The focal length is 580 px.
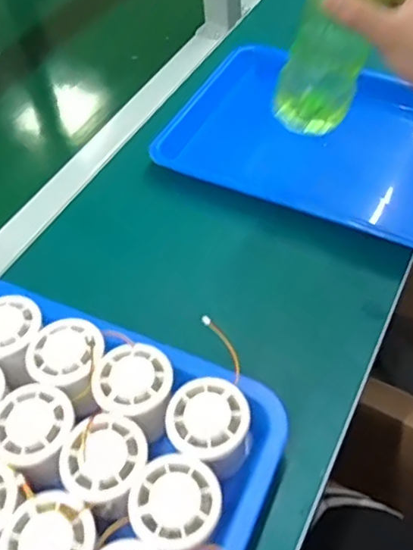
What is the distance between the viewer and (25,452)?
15.97 inches

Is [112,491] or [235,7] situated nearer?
[112,491]

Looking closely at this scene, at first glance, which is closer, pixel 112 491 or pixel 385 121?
pixel 112 491

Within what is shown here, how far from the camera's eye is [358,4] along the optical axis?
15.59 inches

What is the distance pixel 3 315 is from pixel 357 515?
15.18 inches

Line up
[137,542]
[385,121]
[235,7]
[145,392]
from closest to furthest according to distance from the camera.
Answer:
[137,542], [145,392], [385,121], [235,7]

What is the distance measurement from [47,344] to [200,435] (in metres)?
0.139

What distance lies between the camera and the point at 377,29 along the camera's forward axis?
1.334 feet

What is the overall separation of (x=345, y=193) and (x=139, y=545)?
0.473 meters

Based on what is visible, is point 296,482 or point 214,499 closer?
point 214,499

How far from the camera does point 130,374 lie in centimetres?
43.0

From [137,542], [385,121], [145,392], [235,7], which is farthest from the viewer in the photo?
[235,7]

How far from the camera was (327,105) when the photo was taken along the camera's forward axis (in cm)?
49.6

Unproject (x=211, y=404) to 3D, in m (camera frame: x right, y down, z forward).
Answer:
(0.004, 0.090, 0.414)

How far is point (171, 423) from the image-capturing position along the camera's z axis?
410 mm

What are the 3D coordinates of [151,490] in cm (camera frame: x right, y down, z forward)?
(-3.4, 13.6, 38.1)

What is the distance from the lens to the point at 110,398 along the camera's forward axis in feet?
1.380

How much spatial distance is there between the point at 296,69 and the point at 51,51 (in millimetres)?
1184

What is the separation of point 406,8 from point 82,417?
36.3 cm

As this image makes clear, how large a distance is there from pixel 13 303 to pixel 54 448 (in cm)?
12.9

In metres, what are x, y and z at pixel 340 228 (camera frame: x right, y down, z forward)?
(0.133, -0.047, 0.570)

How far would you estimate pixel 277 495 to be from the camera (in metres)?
0.432

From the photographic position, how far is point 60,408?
1.385 feet
